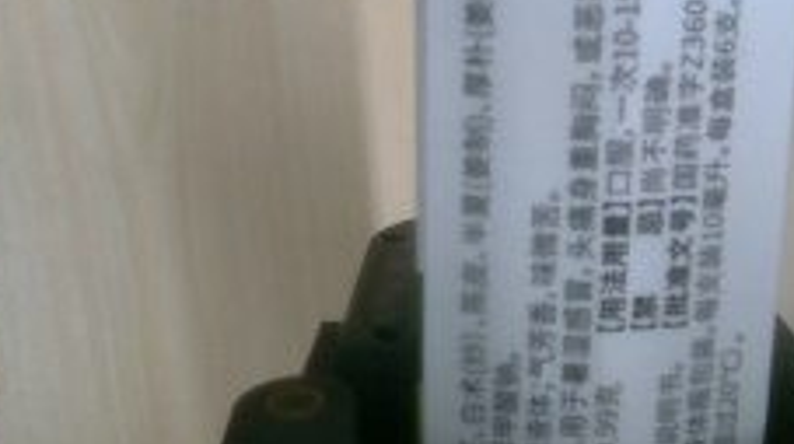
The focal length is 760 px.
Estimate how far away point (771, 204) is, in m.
0.066
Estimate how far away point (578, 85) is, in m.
0.061
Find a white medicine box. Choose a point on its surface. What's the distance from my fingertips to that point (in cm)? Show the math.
Where the fingertips would meet: at (524, 271), depth ≈ 11.2 cm
White medicine box: at (606, 159), depth ≈ 6.3 cm
Forward = object depth − fingertip depth = 6.3 − 11.2 = -4.9 cm
Right of the fingertips ≈ 0.3 cm
Down from the fingertips ≈ -1.2 cm
Straight-line distance = √(forward² + right² + down²) = √((-4.9)² + 0.3² + (-1.2)²) = 5.1 cm
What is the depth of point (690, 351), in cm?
6.8
